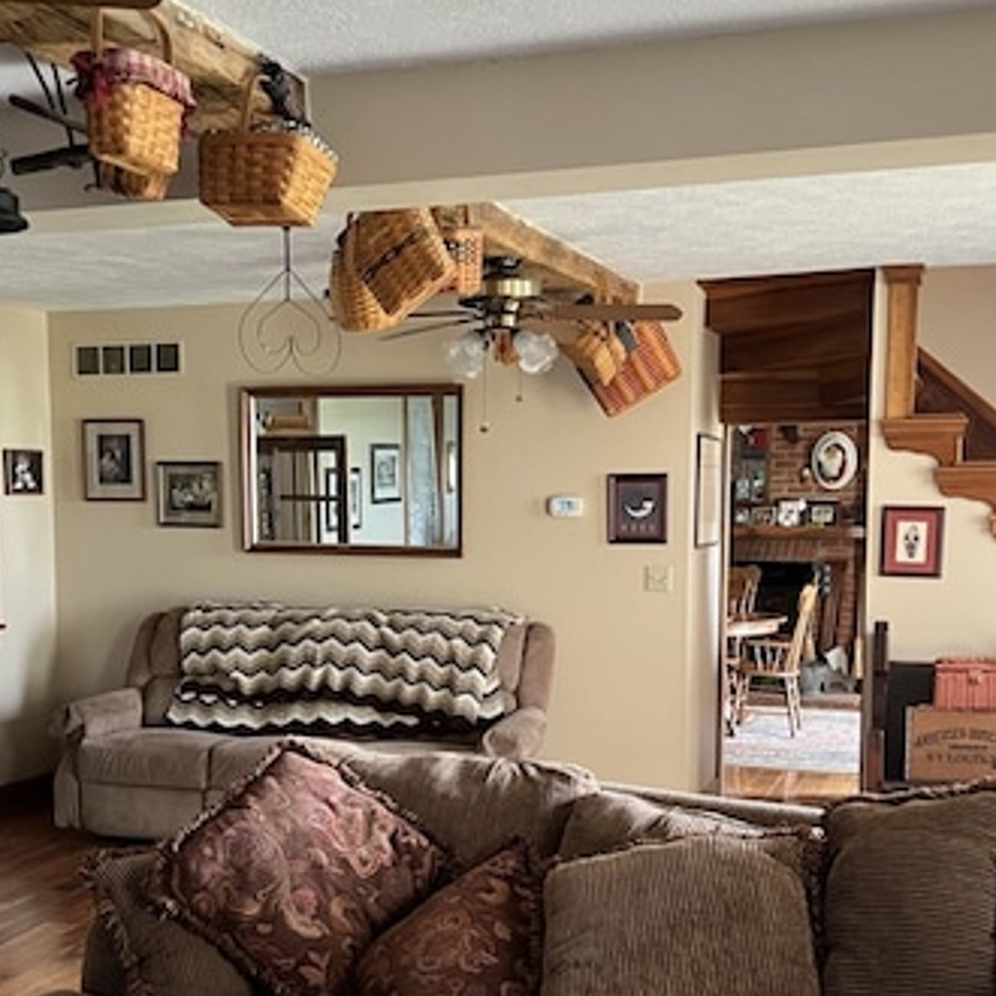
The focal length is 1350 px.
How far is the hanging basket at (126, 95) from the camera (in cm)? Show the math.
Edge pixels: (99, 11), (134, 200)
Physical size ~ 31.9 cm
Size in pixels = sqrt((134 - 99)**2 + (200 - 11)**2) = 192 px
Distance = focal length * physical size / size in pixels = 1350 * 31.9 / 192 = 224.3 cm
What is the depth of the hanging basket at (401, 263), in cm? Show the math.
Edge pixels: (402, 207), (402, 319)
Physical size ~ 27.8 cm
Size in pixels = 319 - 207 = 112 px
Distance = focal length * physical size / size in pixels = 1350 * 27.8 / 112 = 335.1 cm
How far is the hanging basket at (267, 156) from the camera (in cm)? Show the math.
Edge pixels: (269, 63), (270, 229)
Physical size ~ 30.6 cm
Size in pixels = sqrt((270 - 269)**2 + (229 - 63)**2) = 166 px
Distance = focal length * physical size / size in pixels = 1350 * 30.6 / 166 = 248.9 cm
